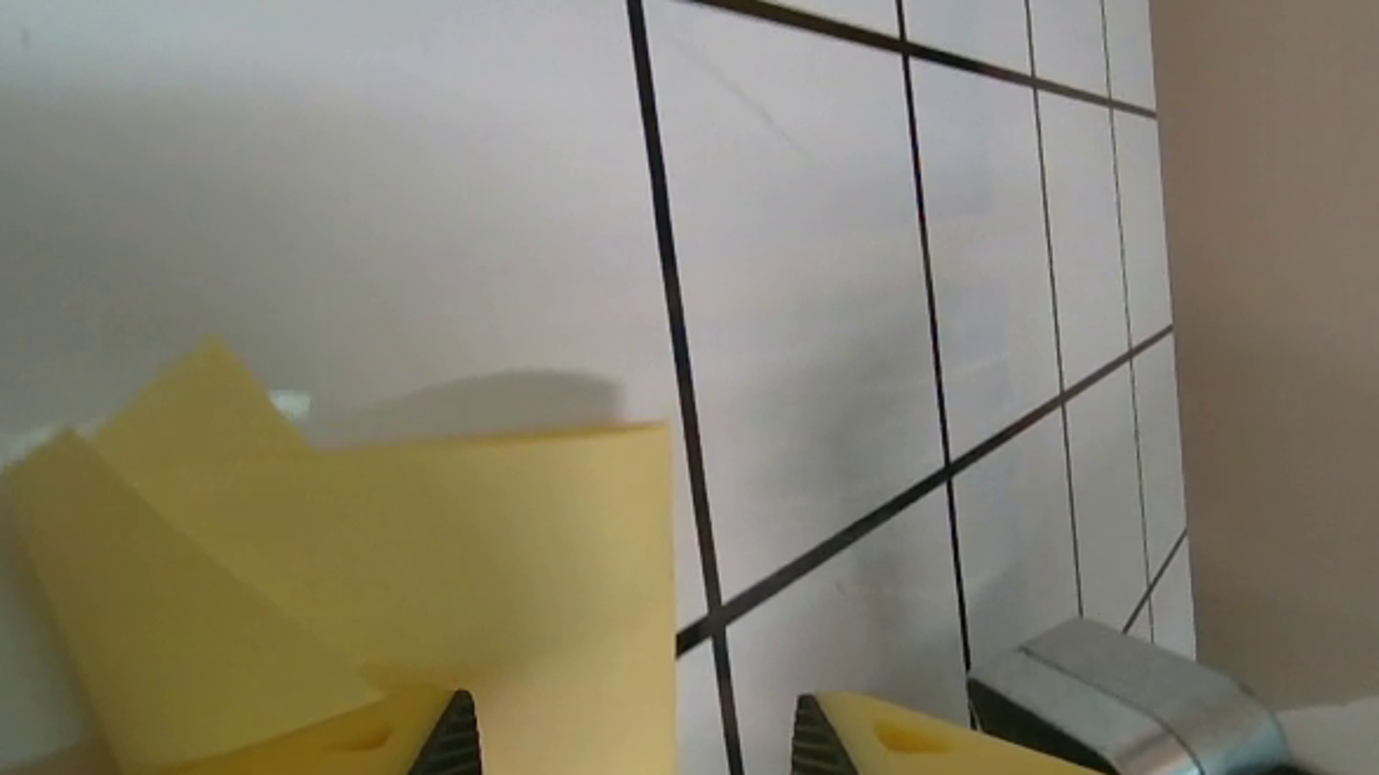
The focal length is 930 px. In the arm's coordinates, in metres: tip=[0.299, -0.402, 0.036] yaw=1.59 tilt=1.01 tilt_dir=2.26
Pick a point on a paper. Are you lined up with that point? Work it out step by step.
Paper: pixel (238, 576)
Going straight down, the gripper lands at: (458, 694)
Gap right in the picture ≈ -0.028 m
Gap up in the picture ≈ 0.017 m
Picture right, in the arm's axes = (cos(yaw), sin(yaw)) = (cos(1.59), sin(1.59)) = (-0.019, 1.000)
Picture up, in the arm's axes = (-sin(yaw), cos(yaw)) = (-1.000, -0.019)
Move = gap right × picture right + gap up × picture up = -0.028 × (-0.019, 1.000) + 0.017 × (-1.000, -0.019) = (-0.016, -0.028) m
Goal = tip + move = (0.299, -0.402) + (-0.016, -0.028) = (0.283, -0.430) m
Distance to move = √((-0.016)² + (-0.028)²) = 0.032 m
Lined up (within 0.02 m)? 0.032 ≥ 0.02, so no
